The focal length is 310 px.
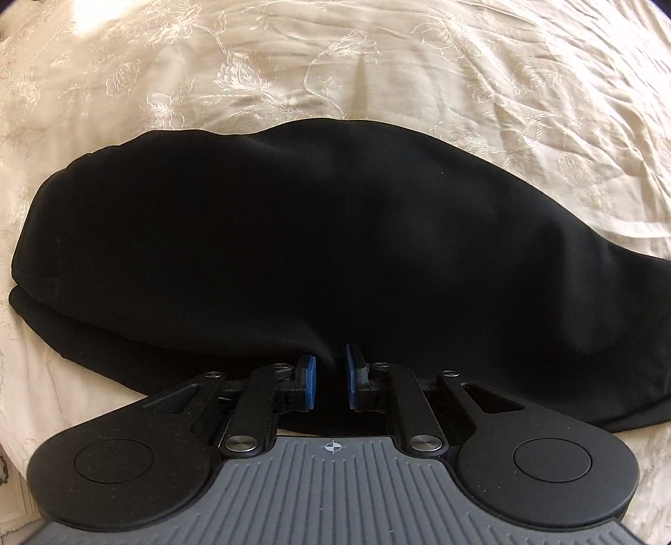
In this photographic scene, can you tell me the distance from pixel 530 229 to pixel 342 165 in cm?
10.9

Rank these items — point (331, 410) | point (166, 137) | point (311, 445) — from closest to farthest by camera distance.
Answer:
point (311, 445), point (331, 410), point (166, 137)

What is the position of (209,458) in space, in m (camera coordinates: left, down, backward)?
(0.026, 0.037, -0.054)

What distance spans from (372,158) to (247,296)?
0.10m

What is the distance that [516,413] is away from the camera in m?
0.07

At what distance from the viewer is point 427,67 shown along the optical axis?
0.603 feet

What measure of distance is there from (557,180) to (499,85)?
0.09 m

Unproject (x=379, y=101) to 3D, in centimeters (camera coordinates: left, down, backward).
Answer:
(-3.0, -12.0, -18.1)

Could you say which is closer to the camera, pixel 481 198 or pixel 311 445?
pixel 311 445

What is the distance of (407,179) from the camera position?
15.3 centimetres

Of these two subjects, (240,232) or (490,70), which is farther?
(490,70)

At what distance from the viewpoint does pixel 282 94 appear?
0.19 meters

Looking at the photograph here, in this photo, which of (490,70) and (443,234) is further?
(490,70)

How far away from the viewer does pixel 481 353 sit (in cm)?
14.2

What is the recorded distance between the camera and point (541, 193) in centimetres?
15.8

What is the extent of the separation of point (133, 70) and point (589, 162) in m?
0.41

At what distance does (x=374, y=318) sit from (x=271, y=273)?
0.05m

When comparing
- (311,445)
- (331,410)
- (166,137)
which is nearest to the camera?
(311,445)

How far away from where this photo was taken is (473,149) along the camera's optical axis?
0.576 feet

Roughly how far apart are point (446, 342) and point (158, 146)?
20.3cm

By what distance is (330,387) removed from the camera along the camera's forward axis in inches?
5.38

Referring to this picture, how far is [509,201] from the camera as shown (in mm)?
152

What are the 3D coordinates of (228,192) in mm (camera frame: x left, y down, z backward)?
(55, -47, -151)
